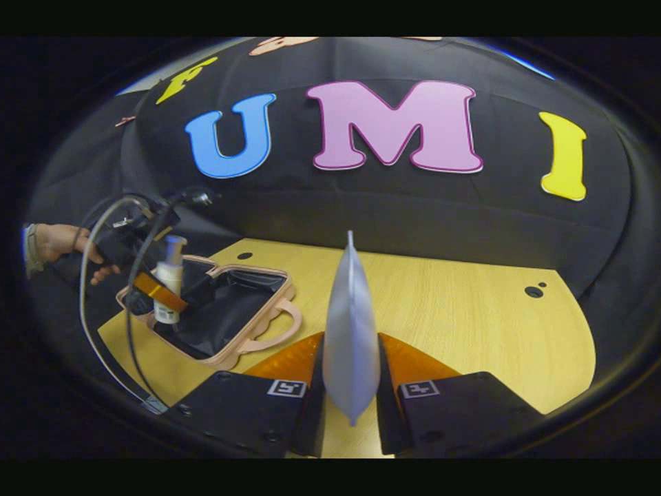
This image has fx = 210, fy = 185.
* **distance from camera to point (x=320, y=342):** 12 centimeters
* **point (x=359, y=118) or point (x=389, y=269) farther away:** Point (x=389, y=269)
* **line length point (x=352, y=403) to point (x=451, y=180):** 48 centimeters
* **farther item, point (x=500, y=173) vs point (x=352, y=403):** Point (x=500, y=173)
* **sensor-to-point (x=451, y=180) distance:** 39 centimeters
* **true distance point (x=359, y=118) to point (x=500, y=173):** 35 centimeters
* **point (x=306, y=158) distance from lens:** 47 centimeters
